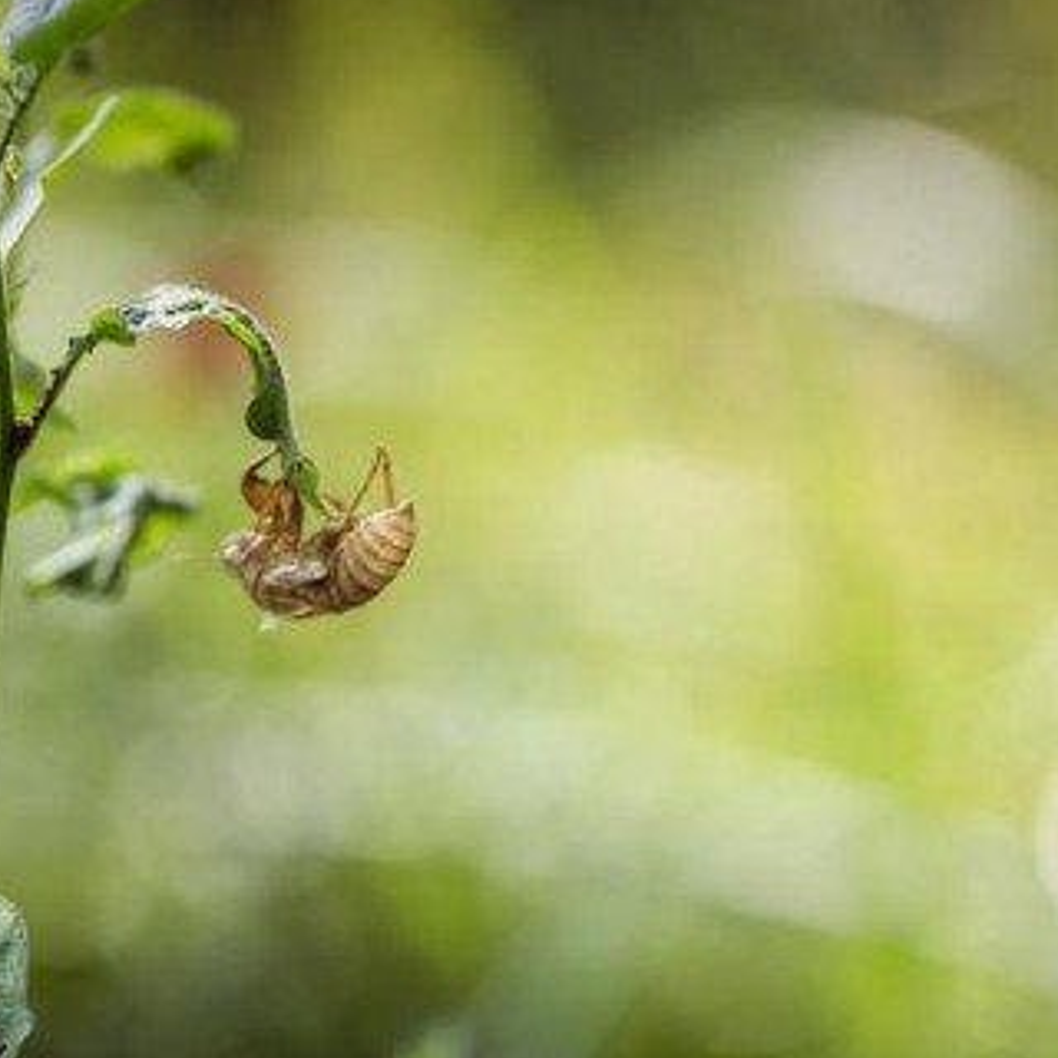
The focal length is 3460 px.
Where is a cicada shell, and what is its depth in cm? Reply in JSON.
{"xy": [319, 553], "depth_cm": 51.8}
